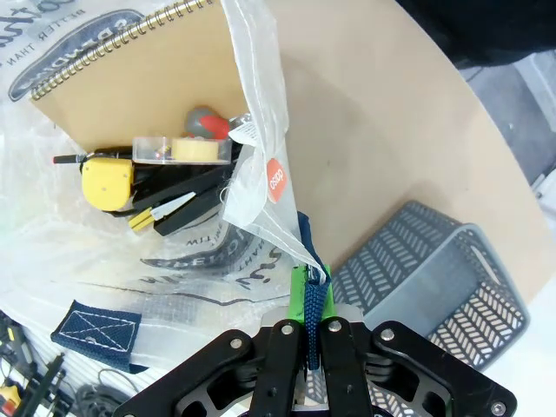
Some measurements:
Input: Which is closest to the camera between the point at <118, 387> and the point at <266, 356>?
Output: point at <266, 356>
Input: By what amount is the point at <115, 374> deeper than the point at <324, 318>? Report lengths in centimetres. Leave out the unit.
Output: 41.5
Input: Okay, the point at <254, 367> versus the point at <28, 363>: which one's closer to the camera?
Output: point at <254, 367>
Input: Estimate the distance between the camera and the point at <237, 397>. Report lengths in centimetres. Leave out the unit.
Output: 9.8
